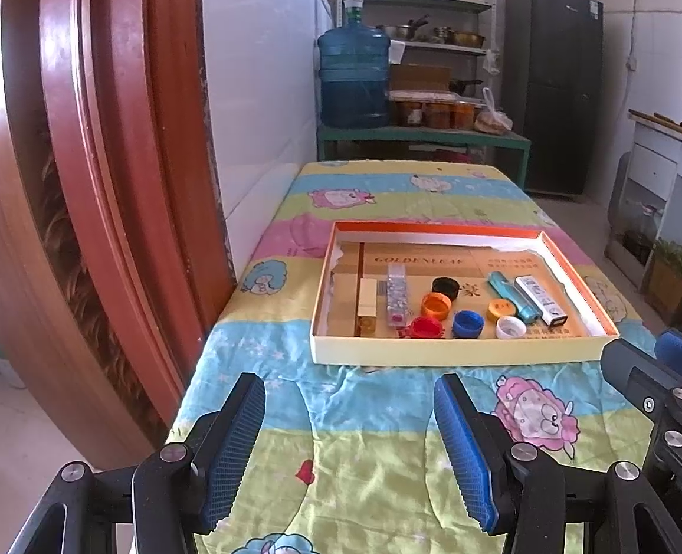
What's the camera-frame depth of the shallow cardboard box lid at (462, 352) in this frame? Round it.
0.29 meters
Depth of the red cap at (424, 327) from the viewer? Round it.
0.35 meters
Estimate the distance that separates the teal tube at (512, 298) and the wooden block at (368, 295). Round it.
0.16 meters
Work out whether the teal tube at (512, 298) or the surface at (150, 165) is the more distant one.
The teal tube at (512, 298)
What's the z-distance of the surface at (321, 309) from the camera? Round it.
0.36 meters
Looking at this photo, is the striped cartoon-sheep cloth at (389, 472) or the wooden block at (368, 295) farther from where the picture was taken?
The wooden block
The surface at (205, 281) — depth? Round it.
0.36 meters
